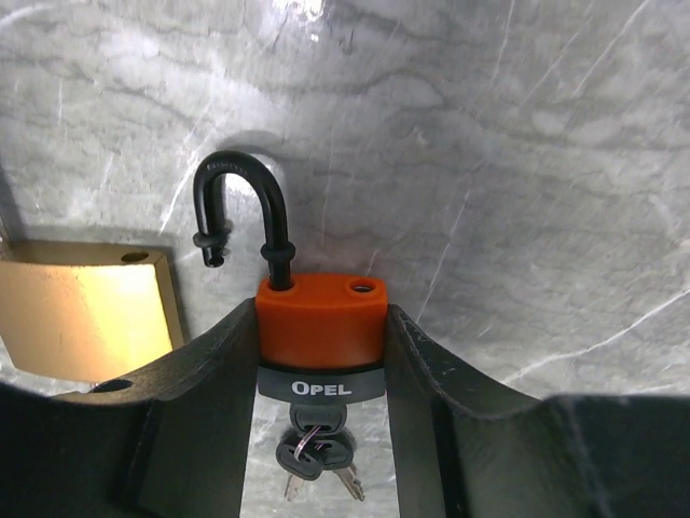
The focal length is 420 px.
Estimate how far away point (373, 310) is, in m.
0.130
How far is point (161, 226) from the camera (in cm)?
14.4
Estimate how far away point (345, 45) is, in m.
0.114
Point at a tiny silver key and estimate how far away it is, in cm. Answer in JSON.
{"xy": [348, 474], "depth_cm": 20.0}
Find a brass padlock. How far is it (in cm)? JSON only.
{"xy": [90, 310], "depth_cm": 14.3}
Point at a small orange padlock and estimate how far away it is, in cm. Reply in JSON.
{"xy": [321, 321], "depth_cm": 12.8}
